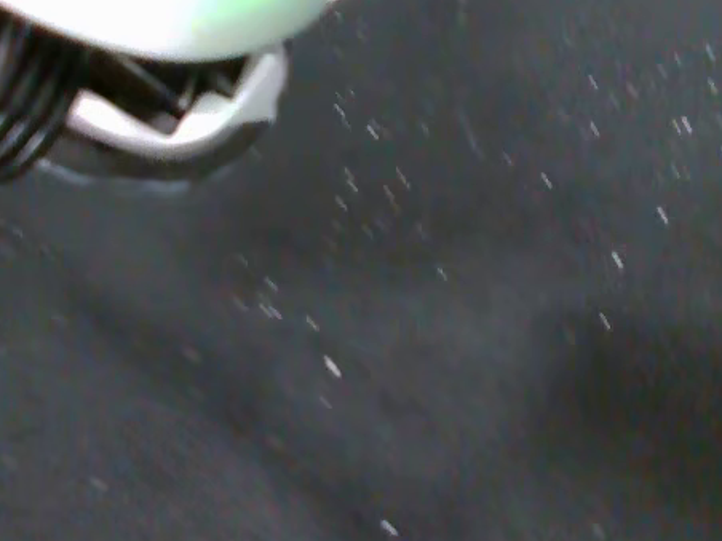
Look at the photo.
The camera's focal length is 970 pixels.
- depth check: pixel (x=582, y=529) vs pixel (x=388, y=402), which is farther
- pixel (x=388, y=402)
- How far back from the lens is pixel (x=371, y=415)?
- 13.9 centimeters
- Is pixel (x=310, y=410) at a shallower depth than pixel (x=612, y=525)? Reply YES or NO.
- NO
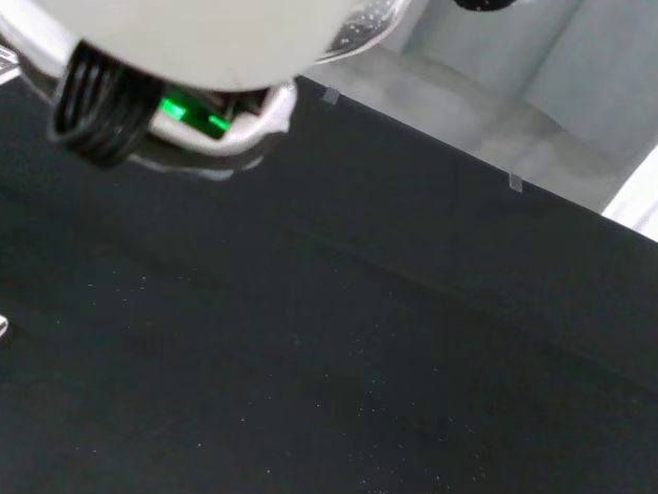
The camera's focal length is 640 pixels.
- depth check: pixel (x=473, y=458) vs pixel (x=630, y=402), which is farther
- pixel (x=630, y=402)
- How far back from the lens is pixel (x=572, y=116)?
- 101.7 centimeters
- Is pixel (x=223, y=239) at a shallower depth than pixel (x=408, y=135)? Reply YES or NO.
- YES
